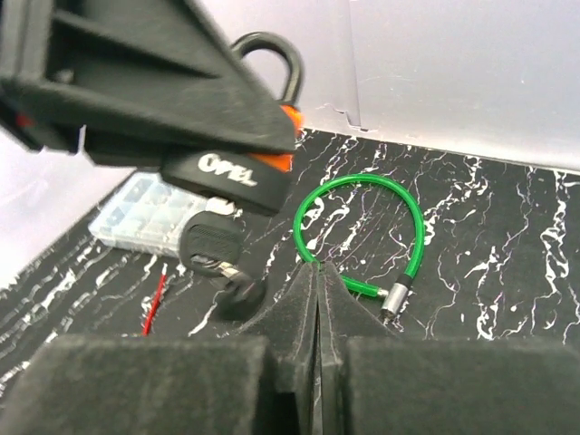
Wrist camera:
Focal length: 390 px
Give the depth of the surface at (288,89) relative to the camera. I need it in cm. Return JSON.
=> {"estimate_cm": 16}
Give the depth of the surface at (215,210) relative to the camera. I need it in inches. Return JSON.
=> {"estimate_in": 6}
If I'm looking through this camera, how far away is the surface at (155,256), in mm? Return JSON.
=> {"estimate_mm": 614}
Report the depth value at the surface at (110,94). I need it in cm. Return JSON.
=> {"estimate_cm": 12}
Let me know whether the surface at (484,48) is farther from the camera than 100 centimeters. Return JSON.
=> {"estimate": false}
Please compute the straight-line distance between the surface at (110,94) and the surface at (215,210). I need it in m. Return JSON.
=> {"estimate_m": 0.05}
